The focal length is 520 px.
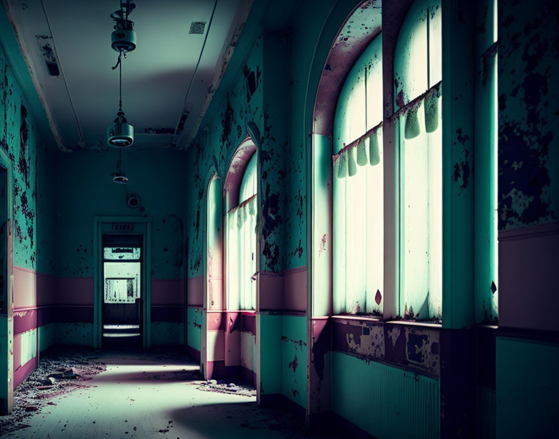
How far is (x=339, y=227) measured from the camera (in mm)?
4266

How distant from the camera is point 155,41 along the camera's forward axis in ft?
19.0

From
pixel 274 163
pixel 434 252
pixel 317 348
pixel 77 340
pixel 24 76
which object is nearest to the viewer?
pixel 434 252

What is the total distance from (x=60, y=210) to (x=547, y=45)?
378 inches

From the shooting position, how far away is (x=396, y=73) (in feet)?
11.0

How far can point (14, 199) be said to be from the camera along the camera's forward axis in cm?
629

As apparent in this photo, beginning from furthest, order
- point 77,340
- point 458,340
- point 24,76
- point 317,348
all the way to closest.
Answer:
point 77,340, point 24,76, point 317,348, point 458,340

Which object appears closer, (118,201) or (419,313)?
(419,313)

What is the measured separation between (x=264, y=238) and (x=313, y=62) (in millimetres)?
1703

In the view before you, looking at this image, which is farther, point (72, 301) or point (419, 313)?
point (72, 301)

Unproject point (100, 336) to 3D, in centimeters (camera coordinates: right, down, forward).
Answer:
(-338, 221, 980)

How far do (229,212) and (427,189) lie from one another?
445 cm

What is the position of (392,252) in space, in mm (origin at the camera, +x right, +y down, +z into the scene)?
(717, 213, 3303)

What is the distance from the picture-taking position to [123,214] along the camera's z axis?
10148 mm

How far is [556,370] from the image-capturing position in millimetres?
1792

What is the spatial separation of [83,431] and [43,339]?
15.9 ft

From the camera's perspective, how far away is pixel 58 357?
843cm

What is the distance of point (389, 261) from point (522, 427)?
1.49 m

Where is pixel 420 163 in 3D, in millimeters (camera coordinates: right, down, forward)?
(849, -337, 3129)

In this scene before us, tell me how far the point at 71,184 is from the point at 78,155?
57 centimetres

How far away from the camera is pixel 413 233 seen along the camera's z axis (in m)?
3.16

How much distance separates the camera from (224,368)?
22.5 ft

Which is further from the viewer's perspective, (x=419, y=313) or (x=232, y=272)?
(x=232, y=272)
